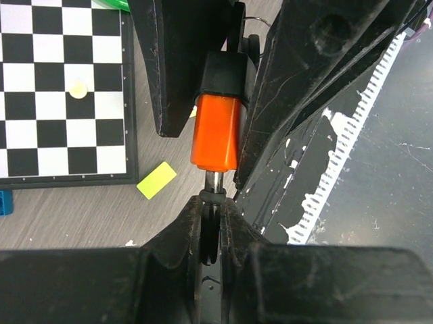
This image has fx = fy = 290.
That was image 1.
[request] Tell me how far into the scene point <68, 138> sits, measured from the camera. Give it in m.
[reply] 0.370 meters
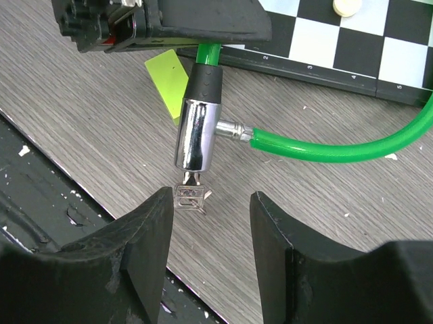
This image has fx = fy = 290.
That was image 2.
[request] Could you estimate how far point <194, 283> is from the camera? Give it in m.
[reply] 0.230 meters
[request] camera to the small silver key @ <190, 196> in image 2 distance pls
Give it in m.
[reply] 0.169 meters
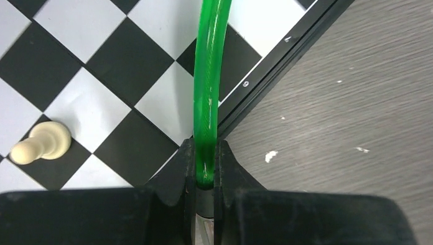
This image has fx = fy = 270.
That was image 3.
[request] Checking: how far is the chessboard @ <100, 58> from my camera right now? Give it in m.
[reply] 0.146 meters
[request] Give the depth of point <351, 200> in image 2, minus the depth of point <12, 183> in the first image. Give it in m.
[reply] -0.121 meters
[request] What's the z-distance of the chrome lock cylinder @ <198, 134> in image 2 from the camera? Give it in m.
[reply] 0.154 meters
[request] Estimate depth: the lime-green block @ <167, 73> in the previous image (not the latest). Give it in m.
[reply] 0.220 meters
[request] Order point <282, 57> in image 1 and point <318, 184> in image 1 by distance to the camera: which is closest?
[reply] point <282, 57> in image 1
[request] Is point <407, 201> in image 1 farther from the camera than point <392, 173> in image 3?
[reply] yes
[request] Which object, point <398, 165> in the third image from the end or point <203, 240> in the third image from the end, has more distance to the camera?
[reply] point <398, 165> in the third image from the end
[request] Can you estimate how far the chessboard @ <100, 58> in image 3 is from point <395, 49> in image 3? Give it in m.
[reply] 0.188 meters
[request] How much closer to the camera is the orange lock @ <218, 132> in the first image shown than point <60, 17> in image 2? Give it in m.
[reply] 0.032 meters
